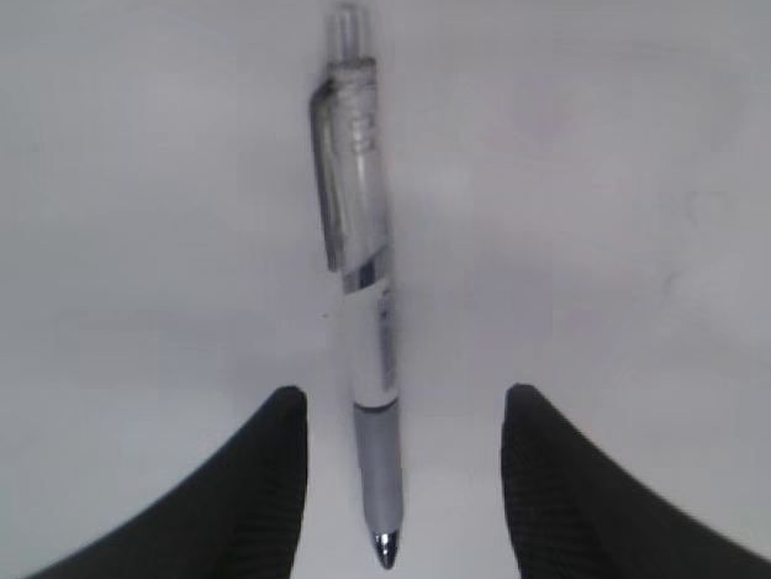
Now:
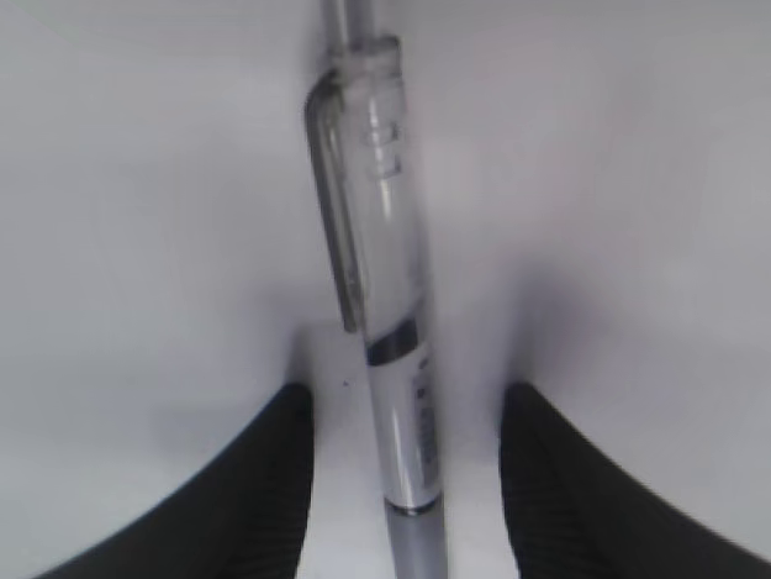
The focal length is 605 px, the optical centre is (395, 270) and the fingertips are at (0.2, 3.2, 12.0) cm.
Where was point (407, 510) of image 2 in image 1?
[369, 409]
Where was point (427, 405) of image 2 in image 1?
[388, 325]
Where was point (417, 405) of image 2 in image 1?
[380, 324]
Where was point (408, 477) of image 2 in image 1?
[371, 381]
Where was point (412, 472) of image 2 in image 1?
[374, 378]
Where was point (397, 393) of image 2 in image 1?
[365, 313]
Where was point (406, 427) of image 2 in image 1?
[370, 341]
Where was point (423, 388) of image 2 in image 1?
[386, 311]
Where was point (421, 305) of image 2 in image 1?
[385, 249]
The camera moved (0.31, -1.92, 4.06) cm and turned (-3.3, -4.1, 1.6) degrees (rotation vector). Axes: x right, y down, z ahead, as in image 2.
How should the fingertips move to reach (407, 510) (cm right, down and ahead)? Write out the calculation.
Same point in image 1: (369, 409)
Lens distortion: small
Without the rotation = (369, 409) rotated by (3.3, 4.1, -1.6) degrees = (416, 373)
Shift in y = 373 - 510 = -137 px
Pixels from centre = 373 - 270 = 103 px
Depth = (focal length · move down - pixels from centre · move ahead) / shift = (605 · (-1.92) - 103 · 4.06) / (-137) = (-1161.6 - 418.18) / (-137) = -1579.78 / (-137) = 11.5 cm
Right of the camera = (x - centre x) · depth / focal length = (407 - 395) · 11.5 / 605 = 0.2 cm
Down from the camera = (y - centre y) · depth / focal length = (510 - 270) · 11.5 / 605 = 4.6 cm
Offset = (right, down, depth) - fingertips = (0.2, 4.6, 11.5) - (0.2, 3.2, 12.0) = (0.0, 1.4, -0.5) cm
If I closed now, would that point be between the fingertips? maybe
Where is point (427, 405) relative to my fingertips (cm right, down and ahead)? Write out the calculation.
Same point in image 1: (388, 325)
Lens distortion: small
Without the rotation = (388, 325) rotated by (3.3, 4.1, -1.6) degrees = (432, 290)
Shift in y = 290 - 405 = -115 px
Pixels from centre = 290 - 270 = 20 px
Depth = (focal length · move down - pixels from centre · move ahead) / shift = (605 · (-1.92) - 20 · 4.06) / (-115) = (-1161.6 - 81.2) / (-115) = -1242.8 / (-115) = 10.8 cm
Right of the camera = (x - centre x) · depth / focal length = (427 - 395) · 10.8 / 605 = 0.6 cm
Down from the camera = (y - centre y) · depth / focal length = (405 - 270) · 10.8 / 605 = 2.4 cm
Offset = (right, down, depth) - fingertips = (0.6, 2.4, 10.8) - (0.2, 3.2, 12.0) = (0.4, -0.8, -1.2) cm
If I closed now, would that point be between the fingertips? maybe
